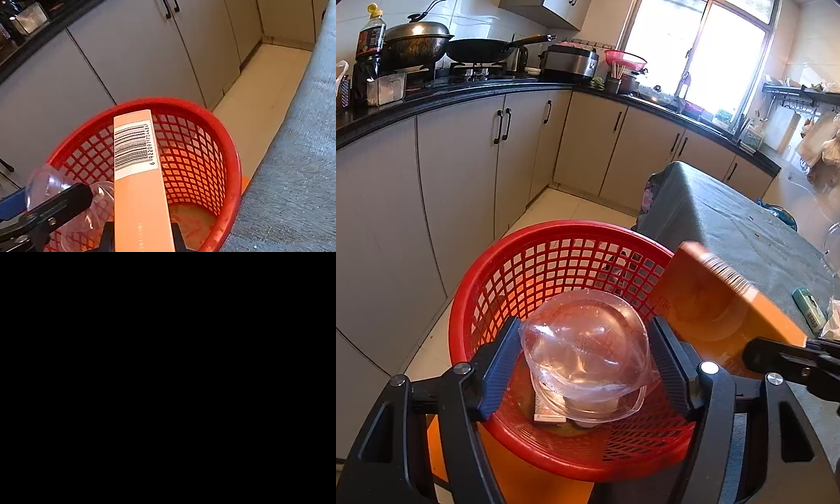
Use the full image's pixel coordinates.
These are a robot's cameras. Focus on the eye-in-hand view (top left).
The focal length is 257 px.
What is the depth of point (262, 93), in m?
1.163
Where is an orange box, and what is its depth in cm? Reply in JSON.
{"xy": [139, 192], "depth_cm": 11.0}
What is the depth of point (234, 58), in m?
1.206
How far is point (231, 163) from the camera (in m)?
0.173
